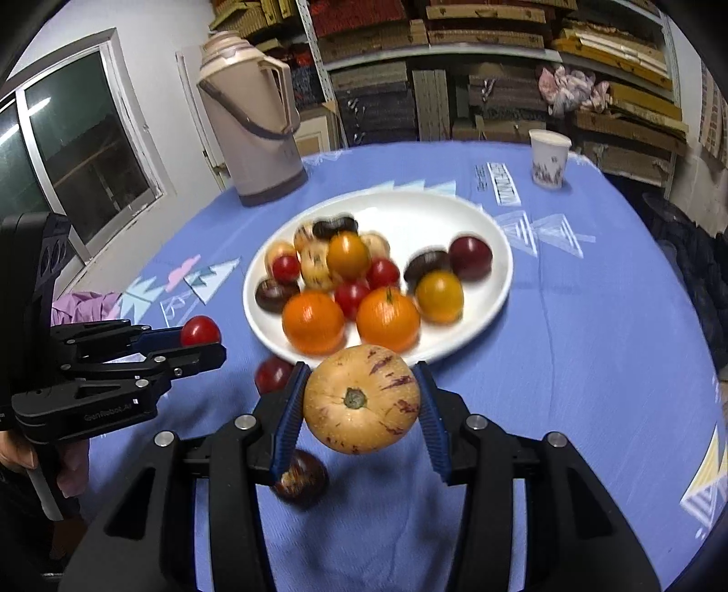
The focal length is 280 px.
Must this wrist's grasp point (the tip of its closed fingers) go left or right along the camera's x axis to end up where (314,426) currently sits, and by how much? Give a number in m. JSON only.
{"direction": "left", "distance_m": 0.019}

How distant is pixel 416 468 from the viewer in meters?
0.150

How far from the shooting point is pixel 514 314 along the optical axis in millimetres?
212

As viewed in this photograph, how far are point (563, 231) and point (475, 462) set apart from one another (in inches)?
12.99

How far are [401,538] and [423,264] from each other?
7.77 inches

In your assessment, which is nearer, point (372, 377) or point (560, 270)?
point (372, 377)

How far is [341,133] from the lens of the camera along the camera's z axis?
51.25 inches

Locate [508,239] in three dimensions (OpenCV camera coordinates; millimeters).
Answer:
(169, -69, 281)

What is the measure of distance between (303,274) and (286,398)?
17.5 centimetres

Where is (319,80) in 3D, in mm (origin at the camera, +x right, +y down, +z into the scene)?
(-217, -1162, 1137)

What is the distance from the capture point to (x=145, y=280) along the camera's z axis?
40.7 cm

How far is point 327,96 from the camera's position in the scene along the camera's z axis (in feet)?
3.873

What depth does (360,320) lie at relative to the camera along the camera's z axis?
0.198 metres

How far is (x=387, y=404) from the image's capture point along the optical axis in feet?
0.316

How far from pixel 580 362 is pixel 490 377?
7.9cm

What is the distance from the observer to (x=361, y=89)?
1.107 metres

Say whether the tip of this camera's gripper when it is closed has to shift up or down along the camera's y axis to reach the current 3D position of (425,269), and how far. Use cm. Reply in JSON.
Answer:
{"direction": "up", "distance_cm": 6.1}

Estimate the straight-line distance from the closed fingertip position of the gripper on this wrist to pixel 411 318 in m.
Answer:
0.073

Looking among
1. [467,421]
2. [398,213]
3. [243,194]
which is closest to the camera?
[467,421]

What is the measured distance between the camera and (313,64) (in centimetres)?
108.4

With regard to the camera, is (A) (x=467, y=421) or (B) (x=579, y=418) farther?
(B) (x=579, y=418)

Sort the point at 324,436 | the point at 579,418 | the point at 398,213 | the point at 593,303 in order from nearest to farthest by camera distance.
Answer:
the point at 324,436 → the point at 579,418 → the point at 593,303 → the point at 398,213

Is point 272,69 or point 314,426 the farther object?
point 272,69

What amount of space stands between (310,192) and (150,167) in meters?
1.266

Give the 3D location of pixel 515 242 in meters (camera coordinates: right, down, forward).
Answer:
(0.175, -0.065, 0.275)

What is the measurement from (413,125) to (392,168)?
0.958m

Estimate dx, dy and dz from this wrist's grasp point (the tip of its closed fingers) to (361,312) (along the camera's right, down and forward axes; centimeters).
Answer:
(0.0, -2.7, 7.0)
